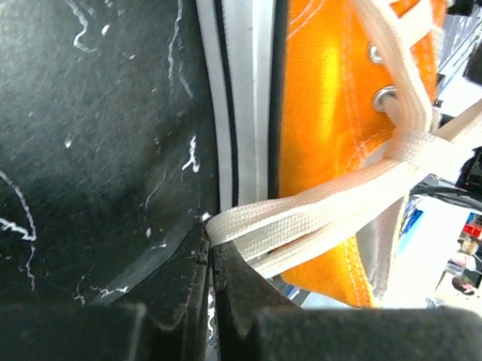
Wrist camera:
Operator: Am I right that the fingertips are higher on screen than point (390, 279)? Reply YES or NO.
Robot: YES
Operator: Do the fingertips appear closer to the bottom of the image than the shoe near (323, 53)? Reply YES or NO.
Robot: YES
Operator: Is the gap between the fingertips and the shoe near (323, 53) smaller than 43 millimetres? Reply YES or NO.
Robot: NO
